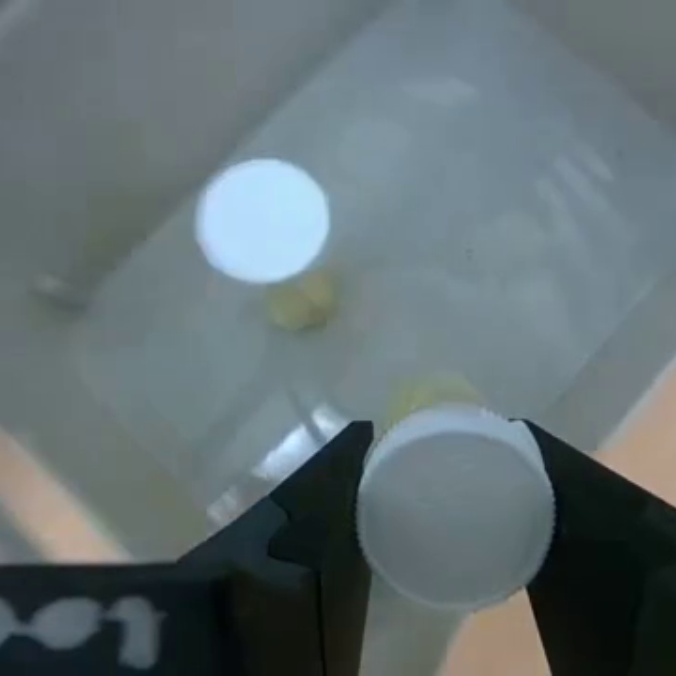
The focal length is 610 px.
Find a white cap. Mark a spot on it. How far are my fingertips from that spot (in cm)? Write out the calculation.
Where the fingertips would meet: pixel (448, 450), depth ≈ 11.0 cm
White cap: pixel (455, 491), depth ≈ 7.9 cm
Forward = object depth − fingertip depth = 7.9 − 11.0 = -3.1 cm
Right of the fingertips ≈ -0.2 cm
Down from the fingertips ≈ 0.0 cm
Distance = √(forward² + right² + down²) = √((-3.1)² + (-0.2)² + 0.0²) = 3.1 cm
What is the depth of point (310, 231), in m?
0.120
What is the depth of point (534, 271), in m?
0.180
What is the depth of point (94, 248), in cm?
16.7
